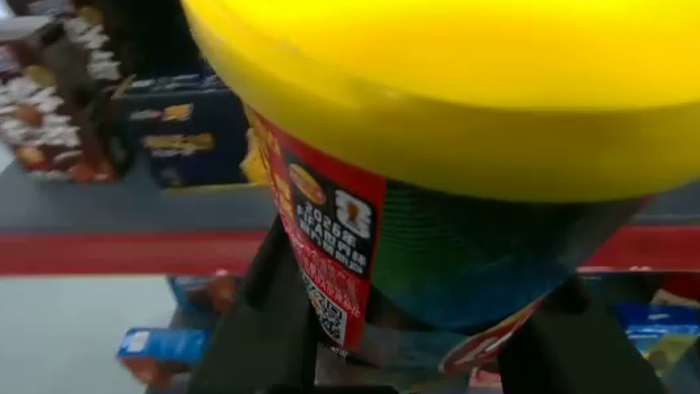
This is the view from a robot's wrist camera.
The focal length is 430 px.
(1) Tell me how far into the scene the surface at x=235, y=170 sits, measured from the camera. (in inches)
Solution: 15.5
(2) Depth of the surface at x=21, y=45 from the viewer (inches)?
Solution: 13.5
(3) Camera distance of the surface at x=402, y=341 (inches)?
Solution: 2.8
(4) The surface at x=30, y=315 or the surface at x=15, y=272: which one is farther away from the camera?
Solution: surface at x=30, y=315
